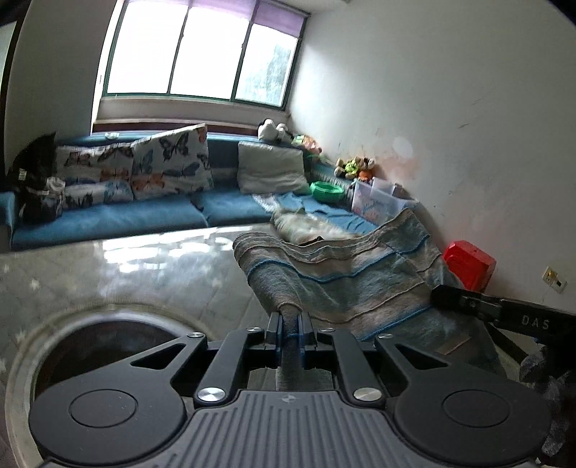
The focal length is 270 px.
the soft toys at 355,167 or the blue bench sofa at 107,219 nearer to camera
blue bench sofa
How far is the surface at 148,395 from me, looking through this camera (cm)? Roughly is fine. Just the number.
5
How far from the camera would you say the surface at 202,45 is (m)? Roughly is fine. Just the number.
1.97
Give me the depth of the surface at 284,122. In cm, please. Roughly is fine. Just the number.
280
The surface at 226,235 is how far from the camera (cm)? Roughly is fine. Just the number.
57
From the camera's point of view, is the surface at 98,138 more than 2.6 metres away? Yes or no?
no
